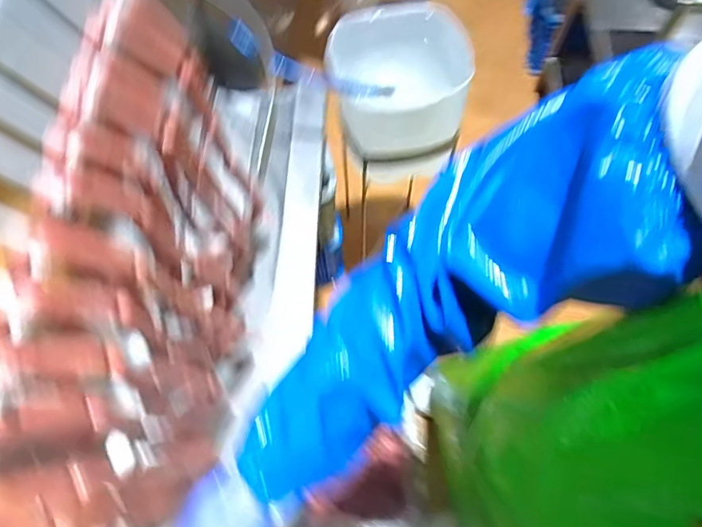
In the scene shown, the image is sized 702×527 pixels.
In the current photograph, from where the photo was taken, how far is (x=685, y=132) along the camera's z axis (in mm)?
218

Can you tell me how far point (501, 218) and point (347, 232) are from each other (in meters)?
1.370

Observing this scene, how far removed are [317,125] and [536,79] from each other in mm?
1303

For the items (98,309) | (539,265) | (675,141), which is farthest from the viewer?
(98,309)

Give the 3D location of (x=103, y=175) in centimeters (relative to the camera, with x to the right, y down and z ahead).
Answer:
(-23.2, -8.2, 45.6)

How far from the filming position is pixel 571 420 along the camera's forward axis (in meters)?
0.354

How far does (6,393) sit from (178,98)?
0.373 meters

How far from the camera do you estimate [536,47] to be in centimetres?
195.2

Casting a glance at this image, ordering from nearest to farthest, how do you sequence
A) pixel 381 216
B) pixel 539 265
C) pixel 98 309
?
pixel 539 265 < pixel 98 309 < pixel 381 216

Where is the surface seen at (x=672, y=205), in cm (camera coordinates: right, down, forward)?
(15.1, -2.7, 22.4)

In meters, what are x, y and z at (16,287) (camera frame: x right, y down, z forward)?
(-0.258, 0.019, 0.375)

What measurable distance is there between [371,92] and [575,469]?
820 millimetres

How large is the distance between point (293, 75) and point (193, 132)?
418 mm

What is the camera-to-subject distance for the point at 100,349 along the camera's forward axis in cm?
42.1

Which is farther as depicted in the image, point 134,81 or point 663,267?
point 134,81

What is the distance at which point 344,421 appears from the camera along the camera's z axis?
1.089ft

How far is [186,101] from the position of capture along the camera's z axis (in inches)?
24.03

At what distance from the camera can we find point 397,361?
33.0 centimetres

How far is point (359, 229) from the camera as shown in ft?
5.399

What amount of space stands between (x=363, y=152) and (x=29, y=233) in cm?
83.0

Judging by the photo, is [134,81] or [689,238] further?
[134,81]

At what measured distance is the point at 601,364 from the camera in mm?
318

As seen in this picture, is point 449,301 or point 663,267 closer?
point 663,267
